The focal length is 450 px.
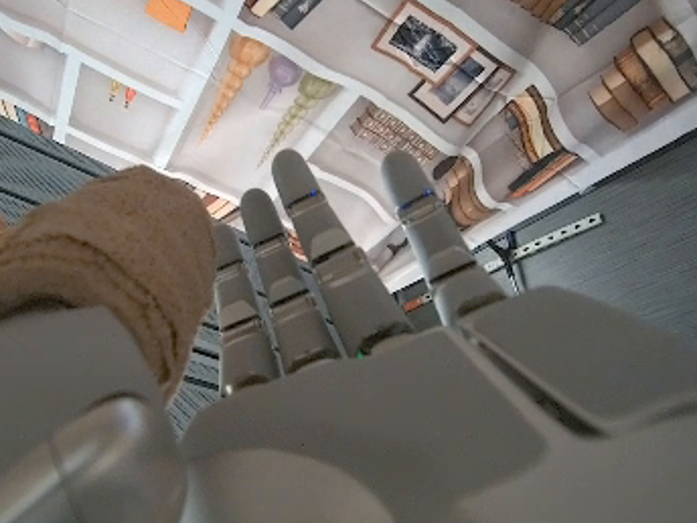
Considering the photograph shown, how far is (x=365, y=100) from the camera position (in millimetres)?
690

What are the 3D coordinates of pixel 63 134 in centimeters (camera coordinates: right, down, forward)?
(-49.7, -20.5, 69.9)

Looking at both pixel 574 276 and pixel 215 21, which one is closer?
pixel 215 21

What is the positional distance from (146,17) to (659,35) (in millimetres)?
631

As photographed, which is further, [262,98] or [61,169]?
[61,169]

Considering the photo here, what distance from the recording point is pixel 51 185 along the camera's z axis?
1340 millimetres

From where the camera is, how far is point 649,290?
1591 mm

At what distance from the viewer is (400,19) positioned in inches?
23.65

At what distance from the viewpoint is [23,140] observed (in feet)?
4.344

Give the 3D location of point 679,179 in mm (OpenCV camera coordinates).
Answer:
(979, -236, 1650)

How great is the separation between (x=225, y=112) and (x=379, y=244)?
15.70 inches

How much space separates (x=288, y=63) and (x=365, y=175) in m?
0.233

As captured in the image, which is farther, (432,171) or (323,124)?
(432,171)

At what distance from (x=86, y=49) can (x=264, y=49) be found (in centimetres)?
26.4

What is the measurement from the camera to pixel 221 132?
715mm

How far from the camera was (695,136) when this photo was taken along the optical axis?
1661 mm

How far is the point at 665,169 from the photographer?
5.550ft

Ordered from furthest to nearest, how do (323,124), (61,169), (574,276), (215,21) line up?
1. (574,276)
2. (61,169)
3. (323,124)
4. (215,21)

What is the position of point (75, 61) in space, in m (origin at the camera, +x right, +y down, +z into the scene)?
(-0.407, -0.277, 0.599)

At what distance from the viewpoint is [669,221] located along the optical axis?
1.620m

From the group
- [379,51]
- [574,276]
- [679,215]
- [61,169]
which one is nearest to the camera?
[379,51]

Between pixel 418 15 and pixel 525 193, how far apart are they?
354mm

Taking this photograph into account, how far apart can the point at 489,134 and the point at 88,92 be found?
64.4cm
